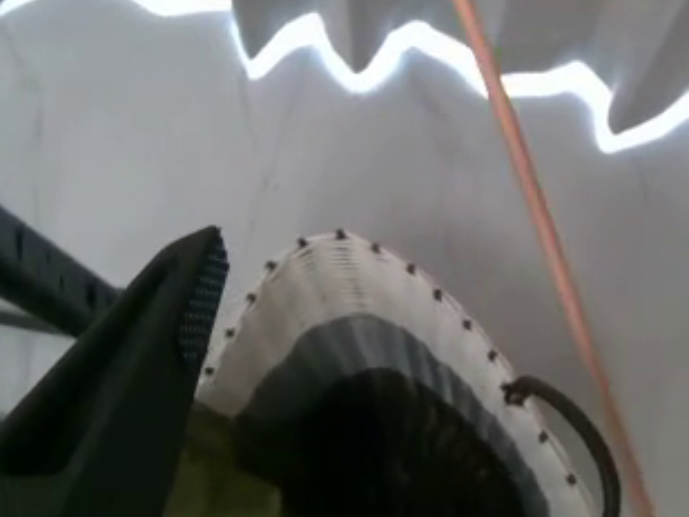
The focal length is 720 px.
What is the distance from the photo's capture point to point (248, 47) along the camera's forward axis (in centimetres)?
117.5

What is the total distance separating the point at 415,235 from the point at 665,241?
39.4cm

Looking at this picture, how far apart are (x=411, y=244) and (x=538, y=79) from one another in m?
0.343

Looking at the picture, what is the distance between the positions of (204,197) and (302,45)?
0.292m

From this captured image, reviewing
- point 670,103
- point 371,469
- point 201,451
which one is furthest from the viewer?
point 670,103

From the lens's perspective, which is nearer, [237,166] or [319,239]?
[319,239]

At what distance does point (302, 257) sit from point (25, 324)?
59.6 cm

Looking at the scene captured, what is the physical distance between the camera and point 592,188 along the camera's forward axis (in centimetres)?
110.5

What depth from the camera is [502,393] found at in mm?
582

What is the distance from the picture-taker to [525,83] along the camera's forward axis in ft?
3.737

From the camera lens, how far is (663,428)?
0.997 m

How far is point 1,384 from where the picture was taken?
3.468 feet

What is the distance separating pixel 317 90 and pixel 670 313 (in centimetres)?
65.4

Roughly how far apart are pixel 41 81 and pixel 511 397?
961mm

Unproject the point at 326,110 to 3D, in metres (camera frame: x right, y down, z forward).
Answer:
(-0.023, -0.235, 1.161)

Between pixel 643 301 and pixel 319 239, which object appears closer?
pixel 319 239

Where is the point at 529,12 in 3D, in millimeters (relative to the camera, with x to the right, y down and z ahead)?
(265, -351, 999)

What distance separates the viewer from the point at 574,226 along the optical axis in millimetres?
1088

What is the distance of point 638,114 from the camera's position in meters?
1.103

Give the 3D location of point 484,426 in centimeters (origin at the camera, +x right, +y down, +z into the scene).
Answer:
(15.5, 18.4, 77.1)

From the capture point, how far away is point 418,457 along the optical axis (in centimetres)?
93.3

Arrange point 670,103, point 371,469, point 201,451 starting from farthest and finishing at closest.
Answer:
point 670,103, point 371,469, point 201,451

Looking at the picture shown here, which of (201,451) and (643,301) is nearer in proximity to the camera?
(201,451)
